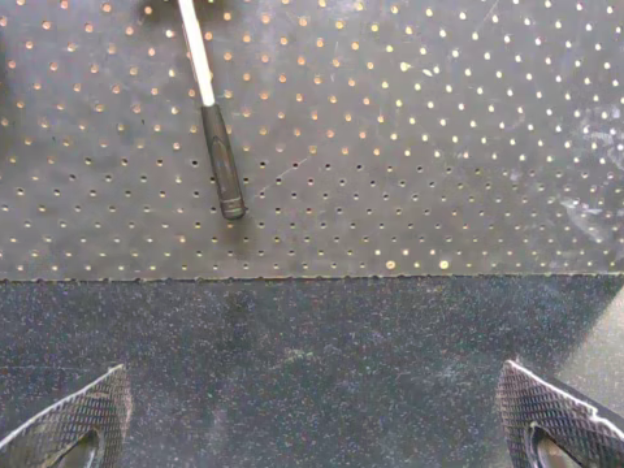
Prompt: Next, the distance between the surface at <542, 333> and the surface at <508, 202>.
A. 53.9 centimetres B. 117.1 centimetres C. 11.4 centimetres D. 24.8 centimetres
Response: C. 11.4 centimetres

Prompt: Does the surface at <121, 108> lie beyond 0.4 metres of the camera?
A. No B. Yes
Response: A. No

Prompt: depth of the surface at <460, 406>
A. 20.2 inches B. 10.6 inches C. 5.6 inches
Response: B. 10.6 inches

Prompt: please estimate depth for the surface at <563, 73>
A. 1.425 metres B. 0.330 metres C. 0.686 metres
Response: B. 0.330 metres

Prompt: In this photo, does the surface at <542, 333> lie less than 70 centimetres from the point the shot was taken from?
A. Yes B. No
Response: A. Yes

